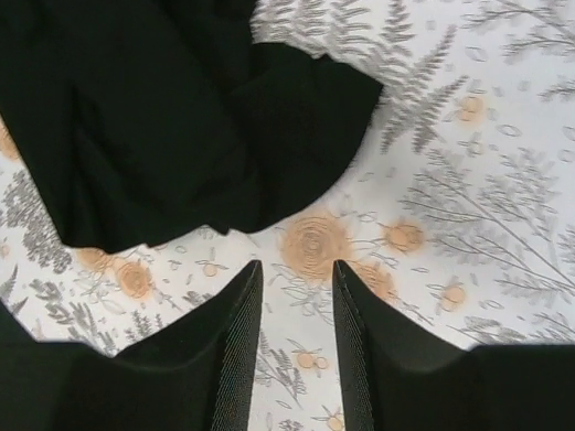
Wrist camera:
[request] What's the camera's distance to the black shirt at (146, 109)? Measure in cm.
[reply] Approximately 26.7 centimeters
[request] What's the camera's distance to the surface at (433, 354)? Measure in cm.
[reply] Approximately 7.2 centimeters
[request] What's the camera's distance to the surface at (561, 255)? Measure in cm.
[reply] Approximately 23.2 centimeters
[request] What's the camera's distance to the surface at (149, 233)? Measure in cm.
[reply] Approximately 28.7 centimeters
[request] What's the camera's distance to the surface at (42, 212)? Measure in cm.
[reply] Approximately 34.2 centimeters
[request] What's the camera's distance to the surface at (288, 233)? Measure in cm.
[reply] Approximately 28.1 centimeters
